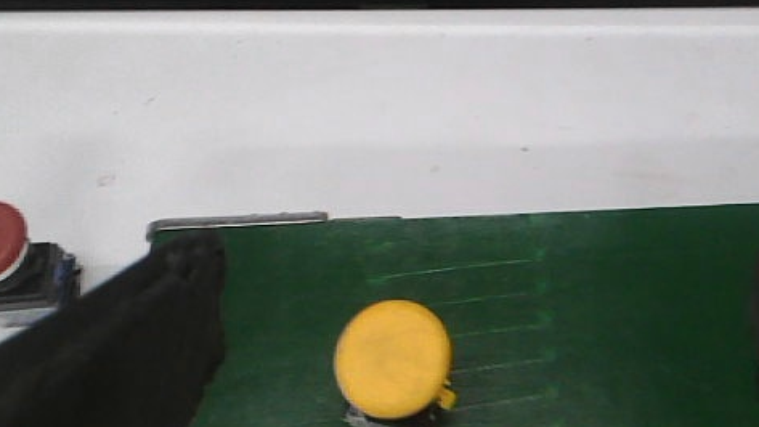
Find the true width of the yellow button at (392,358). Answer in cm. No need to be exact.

4 centimetres.

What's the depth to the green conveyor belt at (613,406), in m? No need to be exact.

0.33 metres.

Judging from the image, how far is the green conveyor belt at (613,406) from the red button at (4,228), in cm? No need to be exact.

27 centimetres.

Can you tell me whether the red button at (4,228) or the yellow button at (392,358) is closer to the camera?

The yellow button.

